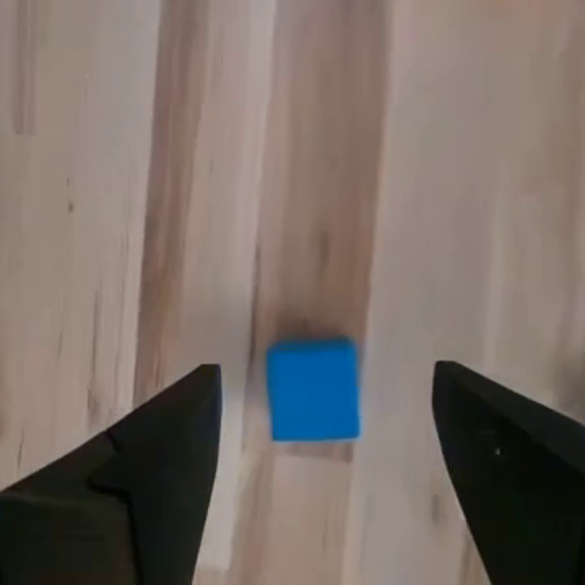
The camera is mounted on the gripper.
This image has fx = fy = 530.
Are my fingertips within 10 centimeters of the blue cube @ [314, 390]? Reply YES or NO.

YES.

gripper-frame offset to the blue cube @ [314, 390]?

Left 0.1 centimeters, down 3.5 centimeters, forward 5.6 centimeters.

